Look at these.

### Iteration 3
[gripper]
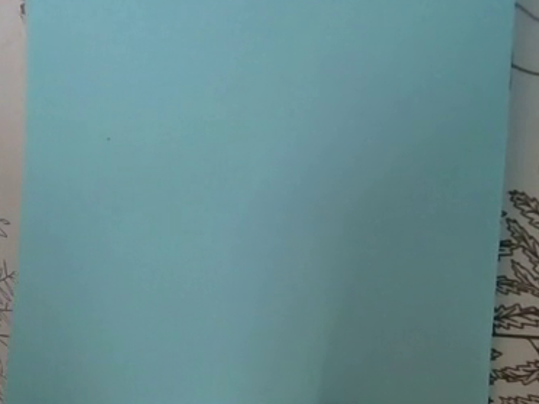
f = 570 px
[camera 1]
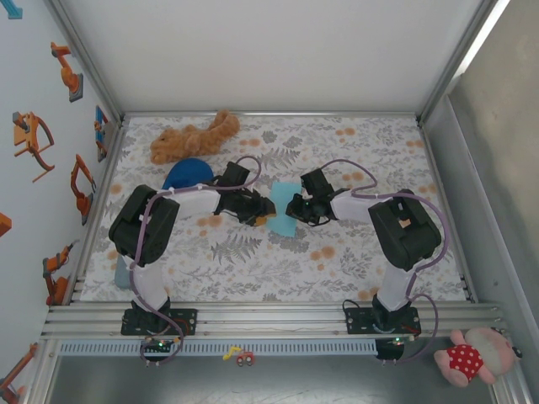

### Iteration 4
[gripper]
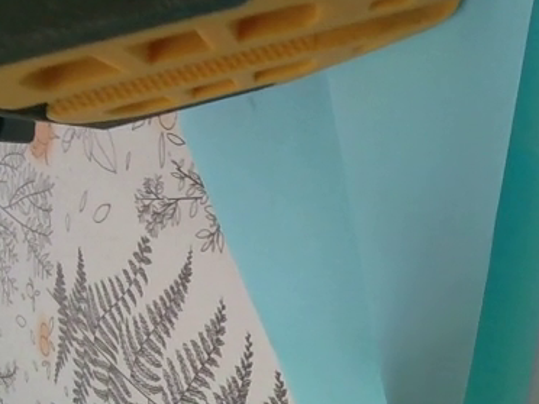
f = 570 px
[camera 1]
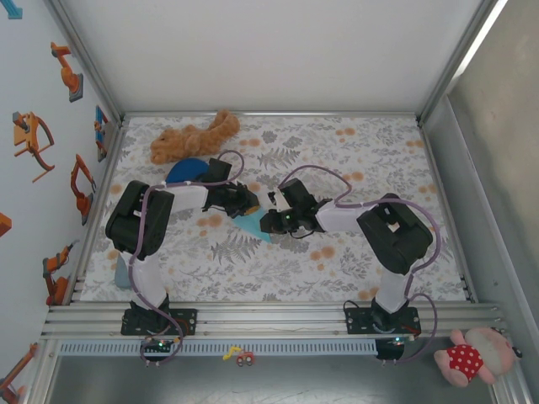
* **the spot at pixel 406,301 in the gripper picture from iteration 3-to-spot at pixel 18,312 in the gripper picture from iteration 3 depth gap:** 6.5 centimetres
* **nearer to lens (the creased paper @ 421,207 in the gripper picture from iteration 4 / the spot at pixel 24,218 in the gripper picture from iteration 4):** the creased paper @ 421,207 in the gripper picture from iteration 4
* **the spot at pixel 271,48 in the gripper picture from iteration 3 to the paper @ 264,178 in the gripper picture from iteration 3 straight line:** 2.0 centimetres
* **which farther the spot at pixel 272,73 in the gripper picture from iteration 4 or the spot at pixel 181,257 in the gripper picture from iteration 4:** the spot at pixel 181,257 in the gripper picture from iteration 4
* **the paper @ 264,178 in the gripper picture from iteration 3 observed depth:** 9.3 centimetres
